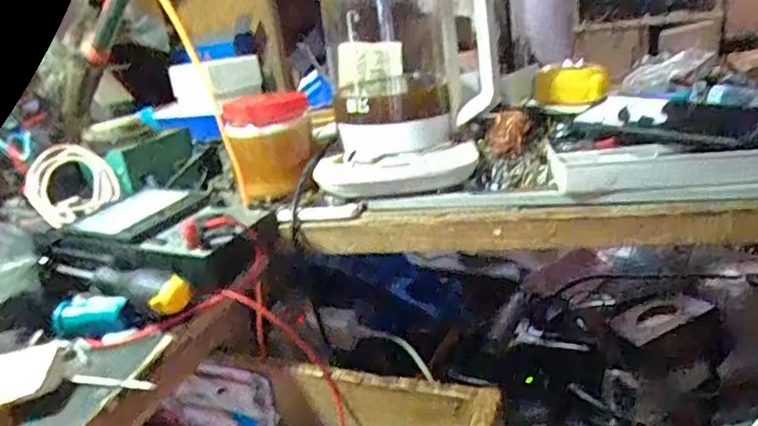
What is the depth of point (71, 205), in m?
0.62
